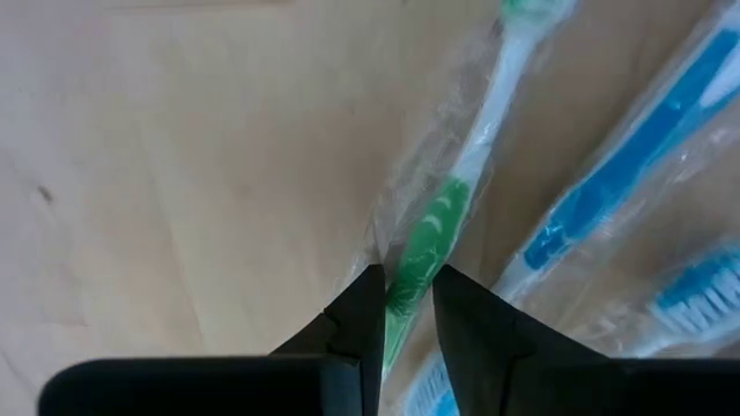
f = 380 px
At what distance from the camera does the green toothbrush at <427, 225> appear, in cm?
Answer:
9.7 cm.
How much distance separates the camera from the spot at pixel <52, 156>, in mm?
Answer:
100 mm.
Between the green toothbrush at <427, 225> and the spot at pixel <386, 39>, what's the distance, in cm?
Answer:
4.5 cm.
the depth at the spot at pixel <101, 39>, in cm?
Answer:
8.4 cm.
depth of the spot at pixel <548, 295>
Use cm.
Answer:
10.3 cm.
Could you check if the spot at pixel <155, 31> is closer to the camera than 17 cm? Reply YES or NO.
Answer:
YES.
